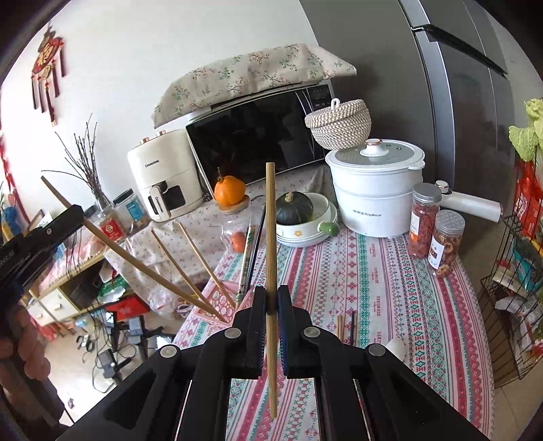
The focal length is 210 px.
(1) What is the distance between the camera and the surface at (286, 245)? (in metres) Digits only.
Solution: 0.501
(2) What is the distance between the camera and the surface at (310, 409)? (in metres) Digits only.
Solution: 0.213
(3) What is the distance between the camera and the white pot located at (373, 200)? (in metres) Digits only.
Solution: 0.374
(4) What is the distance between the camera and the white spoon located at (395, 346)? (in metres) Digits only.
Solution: 0.240
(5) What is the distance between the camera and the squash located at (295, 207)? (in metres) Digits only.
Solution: 0.465
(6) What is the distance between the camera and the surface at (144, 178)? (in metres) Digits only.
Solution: 0.579
